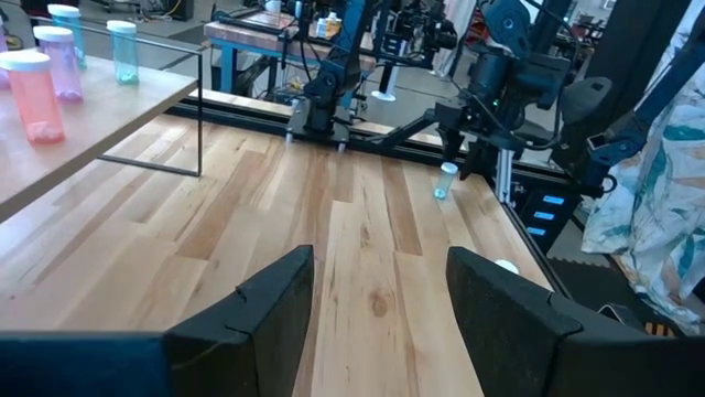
lateral correction for the pink bottle at pixel 25,64 ... left
the pink bottle at pixel 25,64 depth (from camera) (centimetres) ... 24.5
